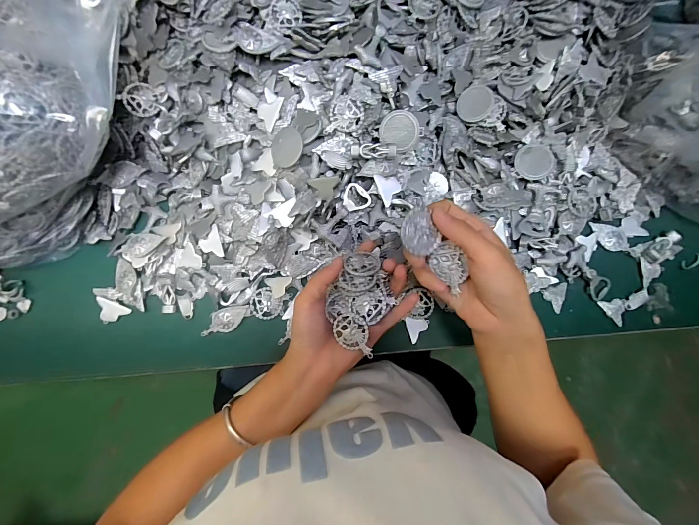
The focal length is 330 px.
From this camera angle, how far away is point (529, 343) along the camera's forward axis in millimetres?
274

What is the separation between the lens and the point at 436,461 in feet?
0.650

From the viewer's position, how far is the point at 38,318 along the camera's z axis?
376 millimetres

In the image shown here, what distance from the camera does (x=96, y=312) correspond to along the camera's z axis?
0.376 m

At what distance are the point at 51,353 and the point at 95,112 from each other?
0.271 meters

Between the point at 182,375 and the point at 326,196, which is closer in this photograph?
the point at 326,196

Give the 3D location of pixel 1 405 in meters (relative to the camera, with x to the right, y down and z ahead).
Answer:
(-1.012, 0.414, 0.972)

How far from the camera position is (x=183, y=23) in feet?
1.207

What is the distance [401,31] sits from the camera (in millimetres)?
346

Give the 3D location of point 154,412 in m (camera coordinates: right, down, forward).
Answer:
(-0.669, 0.514, 1.150)

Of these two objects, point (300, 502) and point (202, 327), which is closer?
point (300, 502)

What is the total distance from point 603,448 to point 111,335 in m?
1.546

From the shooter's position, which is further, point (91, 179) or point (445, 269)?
point (91, 179)

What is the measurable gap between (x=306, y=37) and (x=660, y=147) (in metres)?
0.412

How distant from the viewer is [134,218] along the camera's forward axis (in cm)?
38.4

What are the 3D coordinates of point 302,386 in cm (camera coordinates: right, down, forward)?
(-4.2, 11.2, 30.2)

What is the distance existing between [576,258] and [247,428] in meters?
0.382

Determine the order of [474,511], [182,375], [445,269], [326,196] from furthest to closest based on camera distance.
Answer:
[182,375]
[326,196]
[445,269]
[474,511]

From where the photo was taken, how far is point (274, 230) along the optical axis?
34.8cm

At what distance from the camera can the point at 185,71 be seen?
351mm

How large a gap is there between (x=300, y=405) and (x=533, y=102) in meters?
0.407

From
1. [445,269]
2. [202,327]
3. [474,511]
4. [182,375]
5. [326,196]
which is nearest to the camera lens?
[474,511]

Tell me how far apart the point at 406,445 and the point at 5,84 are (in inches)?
16.53
